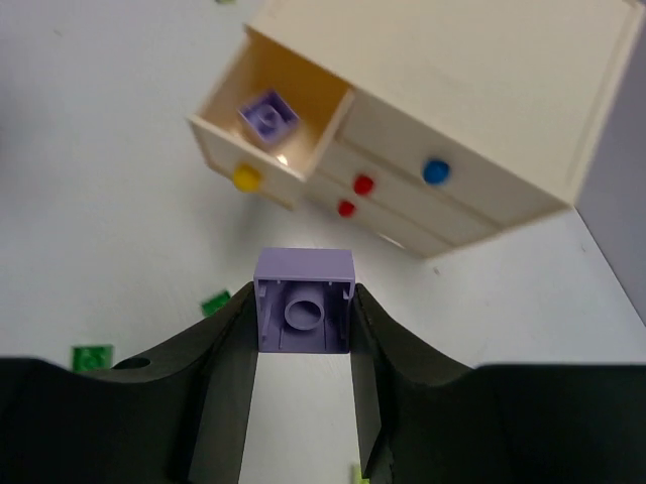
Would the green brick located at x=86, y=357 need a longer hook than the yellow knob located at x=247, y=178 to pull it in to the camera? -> Yes
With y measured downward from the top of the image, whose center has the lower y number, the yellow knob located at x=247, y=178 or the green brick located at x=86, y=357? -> The yellow knob
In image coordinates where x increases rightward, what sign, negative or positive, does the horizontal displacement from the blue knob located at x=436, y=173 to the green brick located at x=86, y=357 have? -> Negative
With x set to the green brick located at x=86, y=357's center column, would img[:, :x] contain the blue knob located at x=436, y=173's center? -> No
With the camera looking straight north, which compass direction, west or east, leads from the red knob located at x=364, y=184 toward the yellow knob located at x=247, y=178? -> West
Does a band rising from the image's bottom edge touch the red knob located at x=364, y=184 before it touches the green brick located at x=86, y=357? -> No
